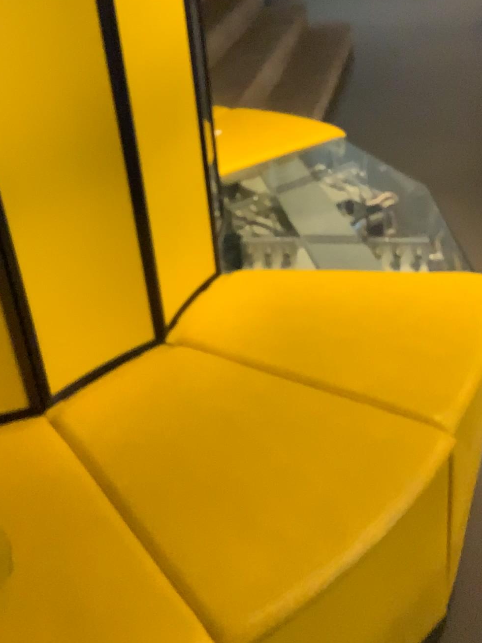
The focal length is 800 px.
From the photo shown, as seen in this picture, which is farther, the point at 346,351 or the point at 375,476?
the point at 346,351

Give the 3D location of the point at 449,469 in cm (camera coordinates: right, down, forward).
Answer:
(35, 25, 137)

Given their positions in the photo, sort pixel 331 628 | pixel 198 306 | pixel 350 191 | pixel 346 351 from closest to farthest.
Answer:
pixel 331 628
pixel 346 351
pixel 198 306
pixel 350 191

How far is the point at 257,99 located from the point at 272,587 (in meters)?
3.21

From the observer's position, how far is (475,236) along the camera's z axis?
9.42 feet

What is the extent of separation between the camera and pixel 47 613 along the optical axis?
104cm

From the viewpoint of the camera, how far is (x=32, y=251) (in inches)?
51.9

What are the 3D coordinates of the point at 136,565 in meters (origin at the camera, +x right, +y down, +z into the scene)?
(-0.14, 0.33, 1.10)

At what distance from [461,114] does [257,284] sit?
2717 mm

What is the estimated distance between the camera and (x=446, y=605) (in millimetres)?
1592

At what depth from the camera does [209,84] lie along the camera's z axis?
373cm

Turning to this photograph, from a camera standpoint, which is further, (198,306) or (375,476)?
(198,306)

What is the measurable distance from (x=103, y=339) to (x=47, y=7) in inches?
23.5

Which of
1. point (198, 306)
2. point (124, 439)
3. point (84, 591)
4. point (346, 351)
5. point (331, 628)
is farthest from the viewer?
point (198, 306)

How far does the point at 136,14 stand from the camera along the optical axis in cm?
135

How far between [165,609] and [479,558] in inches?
35.3

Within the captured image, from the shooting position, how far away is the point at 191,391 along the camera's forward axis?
1.42m

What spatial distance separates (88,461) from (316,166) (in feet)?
4.63

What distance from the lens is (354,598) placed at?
1.21 meters

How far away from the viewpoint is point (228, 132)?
101 inches

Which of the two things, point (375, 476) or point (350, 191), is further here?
point (350, 191)

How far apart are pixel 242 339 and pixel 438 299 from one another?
1.28 ft

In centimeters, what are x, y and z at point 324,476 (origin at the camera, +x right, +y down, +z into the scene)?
(12, 23, 121)
